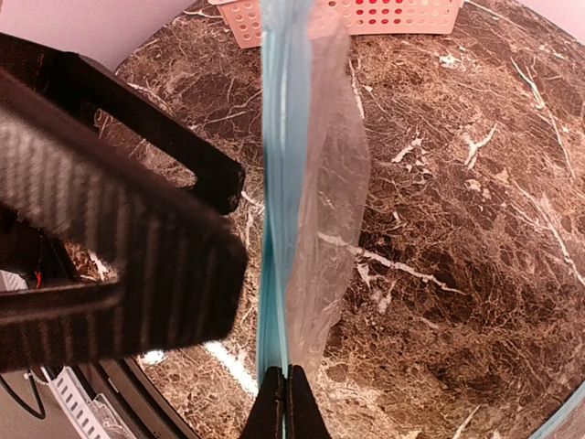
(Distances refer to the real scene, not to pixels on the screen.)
> Calculate the distance from the spot at (439, 326) to the spot at (364, 415).
92 mm
> Where along the depth axis is the spot at (368, 27), counting from the camera?
311 mm
> Range to the spot at (397, 416)?
202 mm
> Along the viewing direction, how far away is the spot at (187, 156)?
94 mm
> Depth comparison between the spot at (439, 326) and the spot at (515, 112): which is farther?
the spot at (515, 112)
> I'd like to know the distance between the spot at (397, 416) and the spot at (515, 112).
321 mm
> From the camera's point of view, which is nearer: the spot at (364, 415) or the spot at (86, 415)?
the spot at (364, 415)
> In the actual world, the spot at (187, 156) is how far from the spot at (86, 415)?
323 mm
